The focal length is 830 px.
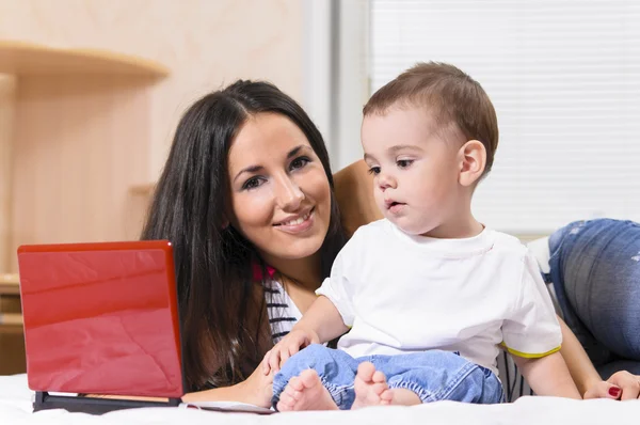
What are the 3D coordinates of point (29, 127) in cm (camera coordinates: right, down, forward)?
(-98, -29, 279)

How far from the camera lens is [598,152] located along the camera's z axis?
8.92 feet

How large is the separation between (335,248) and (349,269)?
1.15 feet

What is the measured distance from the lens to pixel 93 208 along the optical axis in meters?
2.80

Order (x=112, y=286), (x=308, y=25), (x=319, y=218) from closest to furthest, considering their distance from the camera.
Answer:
(x=112, y=286) < (x=319, y=218) < (x=308, y=25)

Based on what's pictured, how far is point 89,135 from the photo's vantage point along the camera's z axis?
110 inches

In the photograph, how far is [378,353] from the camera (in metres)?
1.16

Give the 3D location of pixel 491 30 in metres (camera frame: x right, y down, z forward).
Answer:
(0.57, -0.60, 2.74)

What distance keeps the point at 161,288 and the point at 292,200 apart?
0.45m

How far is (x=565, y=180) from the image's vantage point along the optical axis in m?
2.73

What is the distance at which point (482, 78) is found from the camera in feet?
9.07

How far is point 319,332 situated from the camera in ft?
4.12

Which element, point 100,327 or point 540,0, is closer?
point 100,327

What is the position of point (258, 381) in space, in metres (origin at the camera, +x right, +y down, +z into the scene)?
(-0.08, 0.23, 1.14)

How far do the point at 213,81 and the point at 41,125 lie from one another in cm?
61

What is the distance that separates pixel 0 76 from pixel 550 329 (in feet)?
6.98

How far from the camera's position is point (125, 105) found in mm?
2779

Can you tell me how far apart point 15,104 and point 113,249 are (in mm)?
1971

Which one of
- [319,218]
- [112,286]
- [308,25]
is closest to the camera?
[112,286]

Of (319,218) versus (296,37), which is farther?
(296,37)

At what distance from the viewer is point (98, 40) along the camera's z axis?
2.81 meters

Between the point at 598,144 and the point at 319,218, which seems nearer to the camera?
the point at 319,218

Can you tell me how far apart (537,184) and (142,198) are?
1314 mm
